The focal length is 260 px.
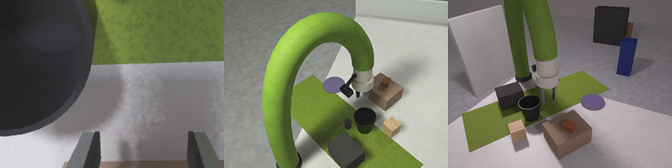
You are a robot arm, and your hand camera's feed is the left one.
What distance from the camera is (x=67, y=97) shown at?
0.118 m

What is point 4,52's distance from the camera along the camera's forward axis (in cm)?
16.7

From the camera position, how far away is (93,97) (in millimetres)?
202

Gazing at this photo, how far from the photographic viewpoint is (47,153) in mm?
227

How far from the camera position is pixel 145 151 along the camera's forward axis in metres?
0.215
